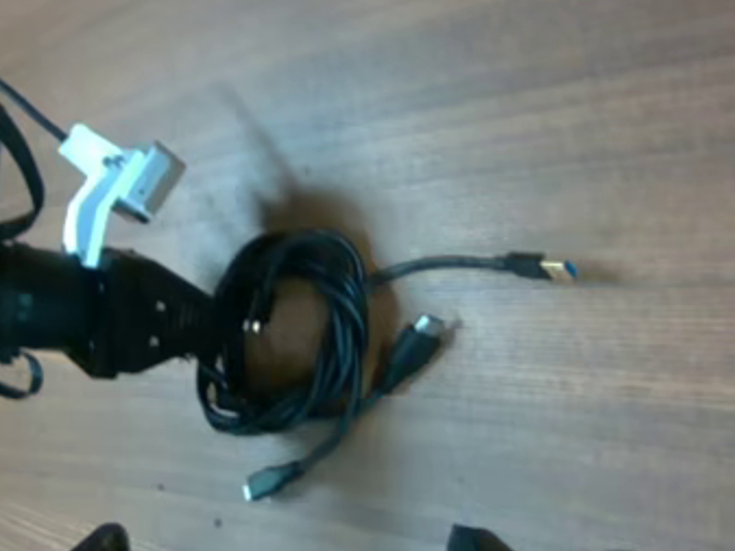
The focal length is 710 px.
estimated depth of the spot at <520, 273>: 36.0 centimetres
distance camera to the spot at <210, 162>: 48.2 centimetres
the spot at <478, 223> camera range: 37.4 centimetres
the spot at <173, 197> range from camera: 49.9 centimetres
